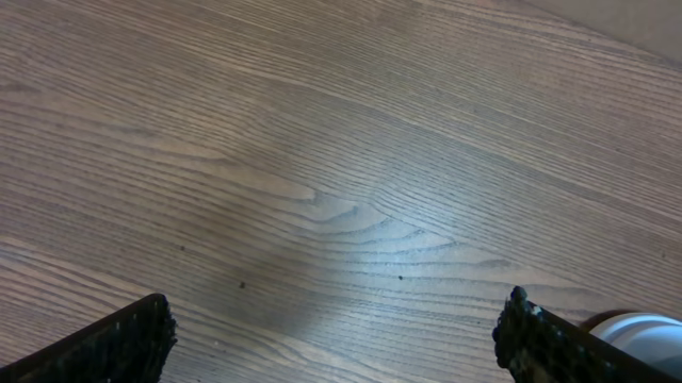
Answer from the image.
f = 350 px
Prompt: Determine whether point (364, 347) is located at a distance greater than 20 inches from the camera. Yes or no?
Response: No.

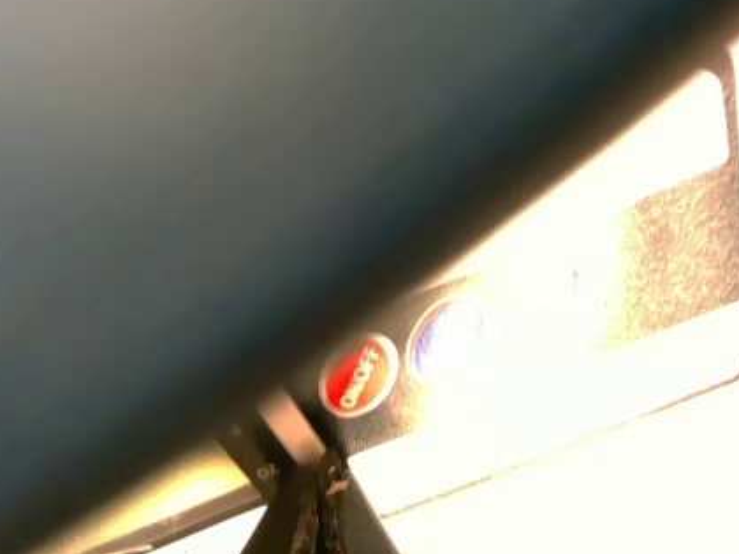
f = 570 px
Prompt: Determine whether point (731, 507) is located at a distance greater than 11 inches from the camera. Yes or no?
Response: No.

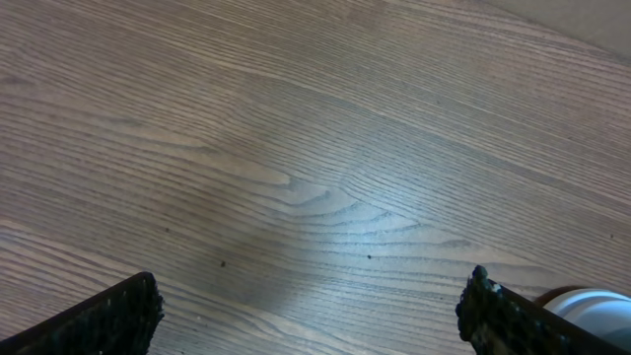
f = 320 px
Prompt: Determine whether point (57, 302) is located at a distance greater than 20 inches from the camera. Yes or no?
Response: No.

